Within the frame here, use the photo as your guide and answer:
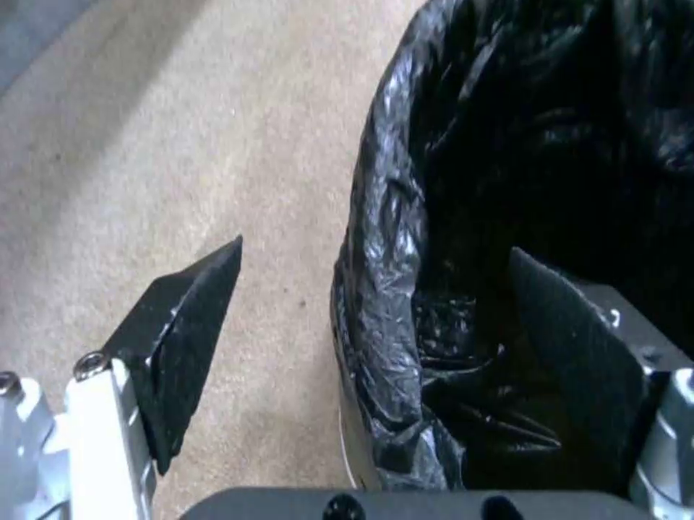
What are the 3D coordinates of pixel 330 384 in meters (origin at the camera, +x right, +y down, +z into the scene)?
(-0.018, 0.094, 0.356)

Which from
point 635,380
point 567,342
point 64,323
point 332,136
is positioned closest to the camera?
point 635,380

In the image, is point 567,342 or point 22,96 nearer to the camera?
point 567,342

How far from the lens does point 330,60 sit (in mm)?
483

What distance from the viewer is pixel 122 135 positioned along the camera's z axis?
403 mm

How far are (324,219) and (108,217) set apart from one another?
0.763ft

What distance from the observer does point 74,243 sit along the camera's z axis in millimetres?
359

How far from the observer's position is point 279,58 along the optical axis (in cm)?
47.1

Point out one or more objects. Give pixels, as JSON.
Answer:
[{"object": "black bag", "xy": [384, 289]}]

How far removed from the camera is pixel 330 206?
415 millimetres

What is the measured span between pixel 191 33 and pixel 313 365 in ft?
1.206

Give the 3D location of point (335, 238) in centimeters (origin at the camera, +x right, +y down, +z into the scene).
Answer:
(-1.4, -1.8, 40.3)

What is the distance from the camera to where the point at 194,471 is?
1.035 ft

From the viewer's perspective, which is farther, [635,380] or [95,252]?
[95,252]

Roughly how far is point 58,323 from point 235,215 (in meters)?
0.184

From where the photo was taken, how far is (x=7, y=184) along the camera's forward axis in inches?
14.45

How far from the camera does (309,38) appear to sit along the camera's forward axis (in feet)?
1.605

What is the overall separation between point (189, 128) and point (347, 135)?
192 millimetres
